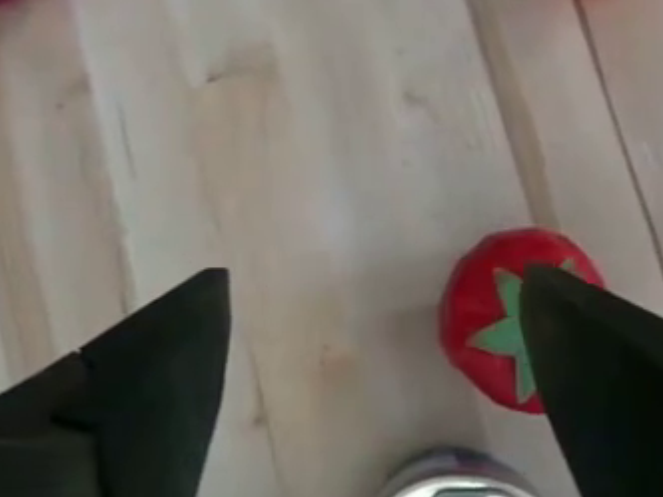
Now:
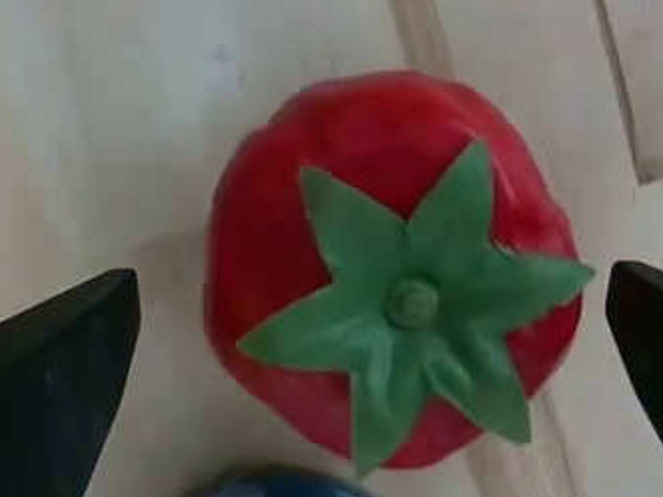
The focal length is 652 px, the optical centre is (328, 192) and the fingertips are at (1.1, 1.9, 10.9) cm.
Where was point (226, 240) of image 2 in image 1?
[460, 299]
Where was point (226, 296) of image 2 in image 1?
[459, 323]
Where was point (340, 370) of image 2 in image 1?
[512, 355]
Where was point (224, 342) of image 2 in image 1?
[456, 345]
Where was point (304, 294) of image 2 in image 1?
[496, 321]
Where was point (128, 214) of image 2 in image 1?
[383, 296]
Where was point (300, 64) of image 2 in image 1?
[475, 222]
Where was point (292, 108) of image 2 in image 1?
[487, 241]
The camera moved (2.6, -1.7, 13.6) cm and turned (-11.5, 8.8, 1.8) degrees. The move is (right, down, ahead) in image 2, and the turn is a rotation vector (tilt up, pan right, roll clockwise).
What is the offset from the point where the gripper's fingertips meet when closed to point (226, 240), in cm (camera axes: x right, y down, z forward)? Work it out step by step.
Same point in image 1: (460, 299)
Lens distortion: small
With the camera's turn undone = (460, 299) rotated by (11.5, -8.8, -1.8) degrees = (358, 164)
Disparity in x = 358 − 226 = 132 px
Pixels from centre = 358 − 328 = 30 px
Depth = (focal length × move right − pixels from centre × move ahead) / disparity = (652 × 2.6 − 30 × 13.6) / 132 = (1695.2 − 408) / 132 = 1287.2 / 132 = 9.8 cm
Right of the camera = (x − centre x) × depth / focal length = (226 − 328) × 9.8 / 652 = -1.5 cm
Down from the camera = (y − centre y) × depth / focal length = (240 − 192) × 9.8 / 652 = 0.7 cm
From the fingertips = (right, down, depth) − fingertips = (-1.5, 0.7, 9.8) − (1.1, 1.9, 10.9) = (-2.6, -1.2, -1.1) cm
If I closed now, would that point be between the fingertips? maybe
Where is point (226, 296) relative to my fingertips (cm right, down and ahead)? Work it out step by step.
Same point in image 1: (459, 323)
Lens distortion: small
With the camera's turn undone = (459, 323) rotated by (11.5, -8.8, -1.8) degrees = (357, 187)
Disparity in x = 357 − 226 = 131 px
Pixels from centre = 357 − 328 = 29 px
Depth = (focal length × move right − pixels from centre × move ahead) / disparity = (652 × 2.6 − 29 × 13.6) / 131 = (1695.2 − 394.4) / 131 = 1300.8 / 131 = 9.9 cm
Right of the camera = (x − centre x) × depth / focal length = (226 − 328) × 9.9 / 652 = -1.5 cm
Down from the camera = (y − centre y) × depth / focal length = (296 − 192) × 9.9 / 652 = 1.6 cm
From the fingertips = (right, down, depth) − fingertips = (-1.5, 1.6, 9.9) − (1.1, 1.9, 10.9) = (-2.6, -0.3, -1.0) cm
If I closed now, would that point be between the fingertips? maybe
